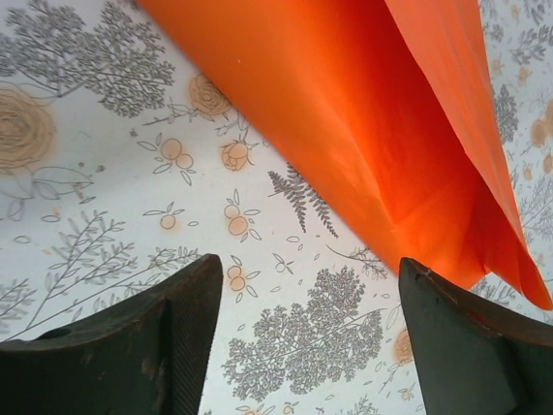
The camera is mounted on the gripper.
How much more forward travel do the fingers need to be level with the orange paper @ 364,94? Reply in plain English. Counting only the direction the gripper points, the orange paper @ 364,94 is ahead of the jaw tips by 11.7 cm.
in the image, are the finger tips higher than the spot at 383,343 Yes.
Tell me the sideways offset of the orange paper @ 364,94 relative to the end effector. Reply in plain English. The side offset from the fingertips to the orange paper @ 364,94 works out to 3.2 cm right.
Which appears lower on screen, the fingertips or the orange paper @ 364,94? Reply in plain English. In the picture, the fingertips appear lower than the orange paper @ 364,94.
